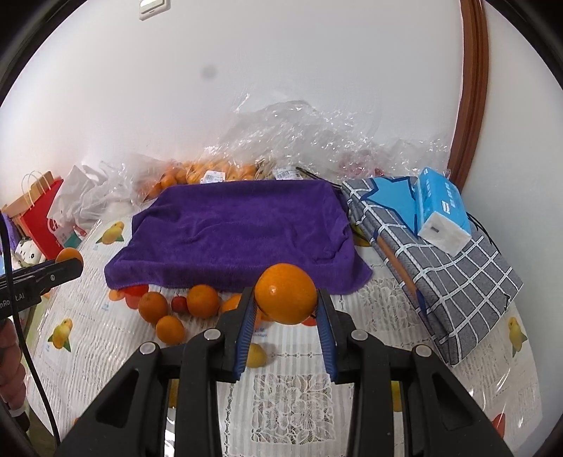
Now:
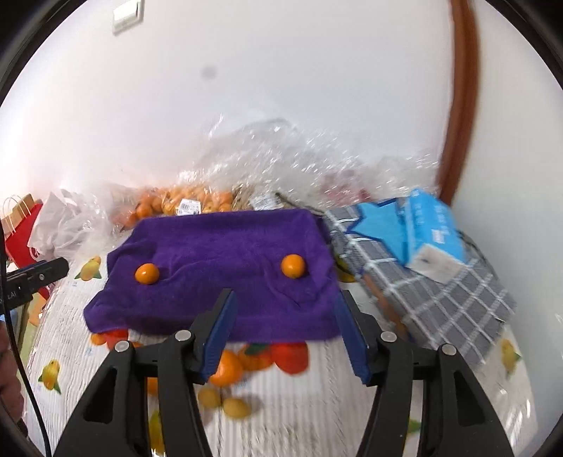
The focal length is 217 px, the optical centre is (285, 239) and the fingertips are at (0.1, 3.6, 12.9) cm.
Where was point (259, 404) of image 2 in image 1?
[275, 353]
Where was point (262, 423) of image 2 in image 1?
[276, 373]
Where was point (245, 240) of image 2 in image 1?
[266, 206]
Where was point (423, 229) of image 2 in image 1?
[433, 199]
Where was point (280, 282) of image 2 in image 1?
[299, 241]
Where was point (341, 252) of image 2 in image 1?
[357, 219]
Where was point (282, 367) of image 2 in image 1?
[299, 318]
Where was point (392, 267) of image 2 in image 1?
[403, 232]
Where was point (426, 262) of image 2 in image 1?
[435, 231]
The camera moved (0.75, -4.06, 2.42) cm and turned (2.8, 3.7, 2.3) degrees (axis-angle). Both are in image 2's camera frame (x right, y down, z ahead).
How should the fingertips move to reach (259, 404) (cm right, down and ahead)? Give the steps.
Same point in image 1: (275, 353)
Lens distortion: too large to triangulate
Depth by eye ≈ 17.9 cm
Right of the camera ≈ -2.7 cm
Down from the camera ≈ 17.4 cm
From the fingertips = (right, down, depth) - fingertips = (-2.7, 17.4, 17.9) - (0.1, 3.6, 12.9) = (-2.8, 13.8, 5.0) cm
Would the fingertips close on that exact spot? no
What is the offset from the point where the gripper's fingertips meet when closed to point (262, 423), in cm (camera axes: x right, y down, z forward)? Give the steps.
Same point in image 1: (276, 373)
Lens distortion: too large to triangulate
Depth by eye ≈ 16.2 cm
Right of the camera ≈ -2.4 cm
Down from the camera ≈ 18.9 cm
From the fingertips = (right, down, depth) - fingertips = (-2.4, 18.9, 16.2) - (0.1, 3.6, 12.9) = (-2.5, 15.3, 3.3) cm
Would the fingertips close on that exact spot? no
